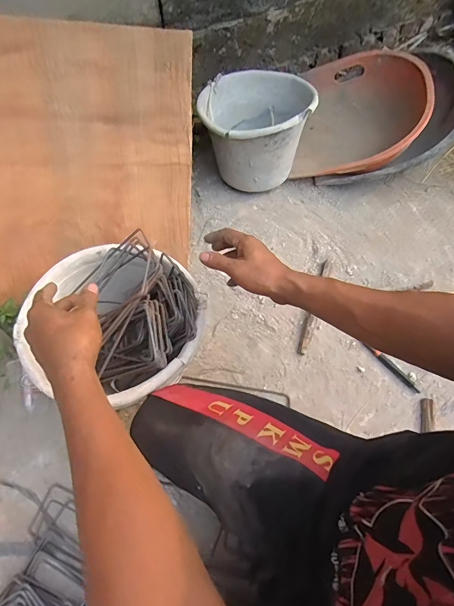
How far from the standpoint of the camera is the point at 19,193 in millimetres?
784

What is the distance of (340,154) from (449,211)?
1.095ft

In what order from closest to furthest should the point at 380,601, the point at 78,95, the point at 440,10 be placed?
the point at 380,601 → the point at 78,95 → the point at 440,10

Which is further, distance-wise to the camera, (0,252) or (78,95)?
(0,252)

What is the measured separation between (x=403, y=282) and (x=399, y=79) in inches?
23.84

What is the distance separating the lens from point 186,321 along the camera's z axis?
0.64 m

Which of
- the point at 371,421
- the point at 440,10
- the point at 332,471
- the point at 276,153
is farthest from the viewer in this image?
the point at 440,10

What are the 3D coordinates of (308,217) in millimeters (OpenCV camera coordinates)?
(220, -229, 1020)

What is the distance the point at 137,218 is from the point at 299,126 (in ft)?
1.48

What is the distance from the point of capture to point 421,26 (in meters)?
1.34

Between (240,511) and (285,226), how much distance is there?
2.338ft

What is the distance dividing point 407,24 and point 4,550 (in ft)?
6.14

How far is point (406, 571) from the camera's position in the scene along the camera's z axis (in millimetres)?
276

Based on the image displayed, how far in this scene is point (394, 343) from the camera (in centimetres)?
43.6

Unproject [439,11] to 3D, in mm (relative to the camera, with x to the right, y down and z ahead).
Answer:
(742, -1018, 1324)

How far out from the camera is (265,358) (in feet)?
2.82

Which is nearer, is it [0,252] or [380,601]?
[380,601]

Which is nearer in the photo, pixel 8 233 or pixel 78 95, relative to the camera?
pixel 78 95

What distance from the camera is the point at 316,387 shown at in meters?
0.83

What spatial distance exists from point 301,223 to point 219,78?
0.43 m

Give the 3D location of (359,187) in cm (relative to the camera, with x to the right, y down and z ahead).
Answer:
(36.6, -31.8, 104.3)

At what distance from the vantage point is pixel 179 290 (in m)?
0.65

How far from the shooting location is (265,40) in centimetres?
114.7
